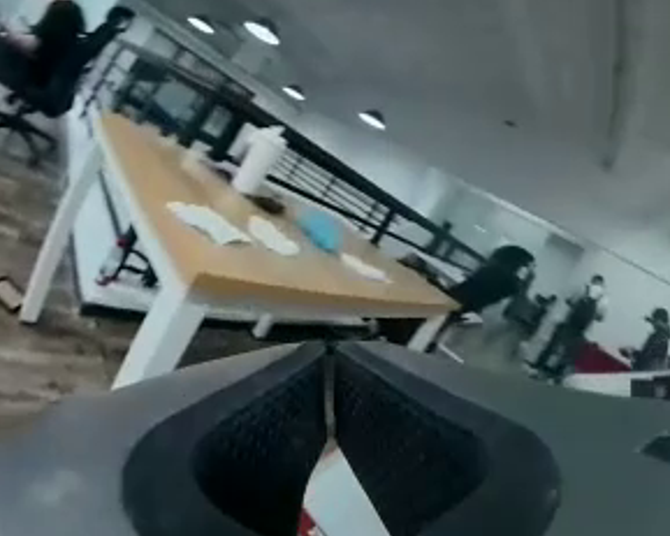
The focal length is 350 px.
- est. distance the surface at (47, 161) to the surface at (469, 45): 4.38 meters.
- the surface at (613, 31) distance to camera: 2.14 meters.
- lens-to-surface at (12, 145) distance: 1.70 meters.
